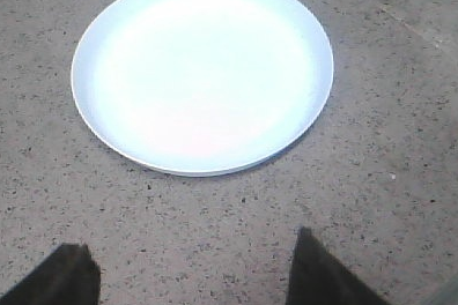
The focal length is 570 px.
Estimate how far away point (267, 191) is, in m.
0.359
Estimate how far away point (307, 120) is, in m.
0.371
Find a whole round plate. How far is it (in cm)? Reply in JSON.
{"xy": [204, 71], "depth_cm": 41.2}
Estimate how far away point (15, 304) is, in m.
0.091
